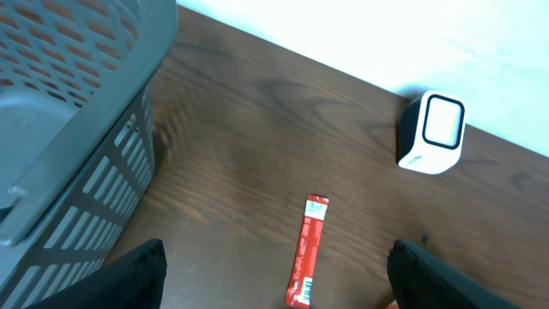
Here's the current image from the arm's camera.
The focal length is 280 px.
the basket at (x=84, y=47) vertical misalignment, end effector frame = 5.0 centimetres up
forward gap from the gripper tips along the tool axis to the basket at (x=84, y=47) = 19.3 centimetres
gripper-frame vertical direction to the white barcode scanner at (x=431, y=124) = down
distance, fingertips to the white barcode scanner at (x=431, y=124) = 44.8 centimetres
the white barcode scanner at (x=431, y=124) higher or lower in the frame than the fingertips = higher
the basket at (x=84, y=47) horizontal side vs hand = left
